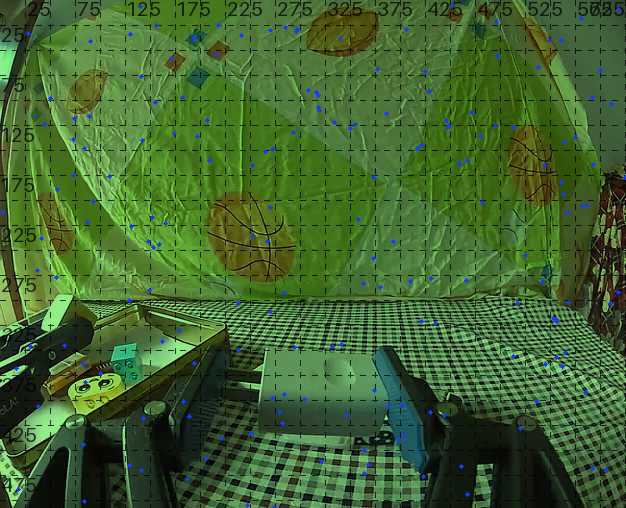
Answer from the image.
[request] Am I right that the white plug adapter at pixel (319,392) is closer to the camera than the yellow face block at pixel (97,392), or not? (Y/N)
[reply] Y
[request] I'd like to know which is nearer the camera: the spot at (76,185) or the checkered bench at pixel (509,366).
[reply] Closer: the checkered bench at pixel (509,366)
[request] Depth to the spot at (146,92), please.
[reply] About 0.436 metres from the camera.
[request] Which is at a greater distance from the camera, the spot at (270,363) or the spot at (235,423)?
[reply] The spot at (235,423) lies farther out.
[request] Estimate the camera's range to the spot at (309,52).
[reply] Approximately 0.421 metres.
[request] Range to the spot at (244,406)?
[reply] It's about 0.250 metres away.
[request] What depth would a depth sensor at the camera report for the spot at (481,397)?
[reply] Close to 0.231 metres.
